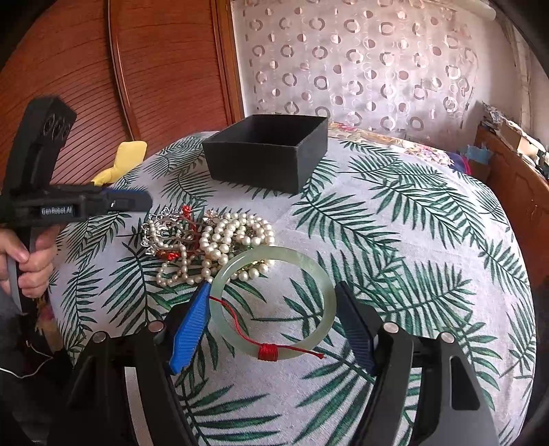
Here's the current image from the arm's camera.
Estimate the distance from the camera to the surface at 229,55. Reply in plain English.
The estimated depth of the surface at 229,55 from the camera is 158.0 cm.
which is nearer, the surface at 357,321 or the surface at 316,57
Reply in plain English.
Between the surface at 357,321 and the surface at 316,57, the one closer to the camera is the surface at 357,321.
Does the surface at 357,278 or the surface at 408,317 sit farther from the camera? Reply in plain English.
Ranking the surface at 357,278 and the surface at 408,317 by depth, the farther comes out as the surface at 357,278.
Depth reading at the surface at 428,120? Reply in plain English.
Relative to the camera, the surface at 428,120 sits at a depth of 135.5 cm.
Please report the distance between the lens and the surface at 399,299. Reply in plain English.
The surface at 399,299 has a depth from the camera of 12.9 cm.
